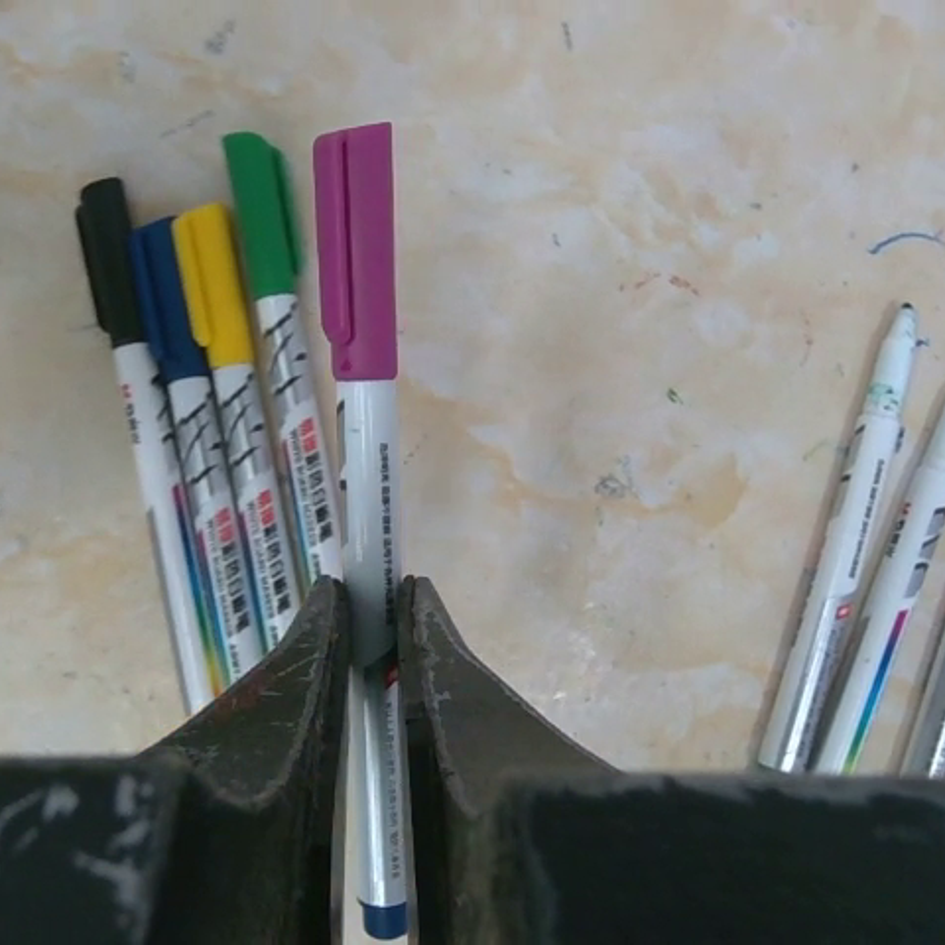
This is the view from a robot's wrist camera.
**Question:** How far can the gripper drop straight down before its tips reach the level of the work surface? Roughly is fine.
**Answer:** 3 inches

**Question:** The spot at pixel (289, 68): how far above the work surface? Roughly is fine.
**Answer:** 0 inches

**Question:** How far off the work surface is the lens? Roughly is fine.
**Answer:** 9 inches

